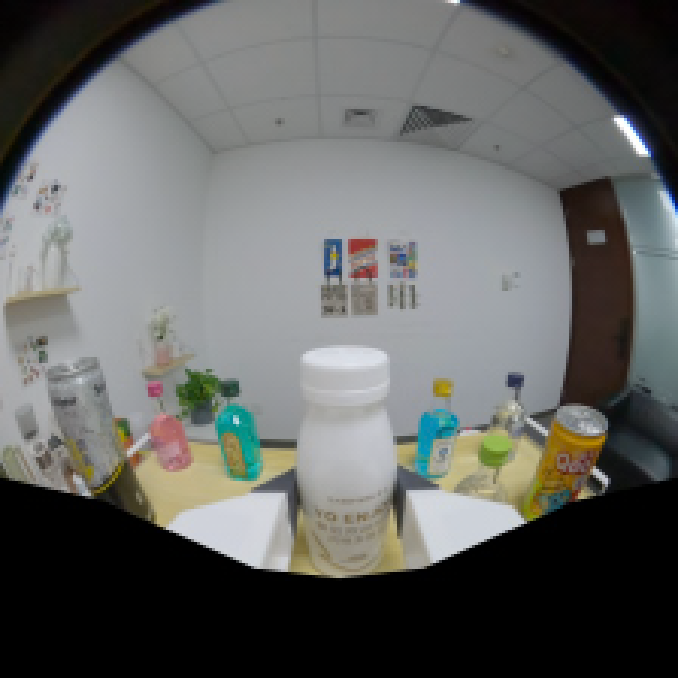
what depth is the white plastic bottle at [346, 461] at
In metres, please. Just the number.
0.10
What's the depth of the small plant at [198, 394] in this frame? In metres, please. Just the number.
1.22
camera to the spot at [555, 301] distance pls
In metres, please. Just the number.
1.98
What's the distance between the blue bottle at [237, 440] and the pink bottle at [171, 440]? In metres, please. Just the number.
0.08
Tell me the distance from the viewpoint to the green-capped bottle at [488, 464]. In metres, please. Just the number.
0.12
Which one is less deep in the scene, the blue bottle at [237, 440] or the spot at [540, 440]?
blue bottle at [237, 440]
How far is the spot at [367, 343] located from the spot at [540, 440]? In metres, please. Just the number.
1.90
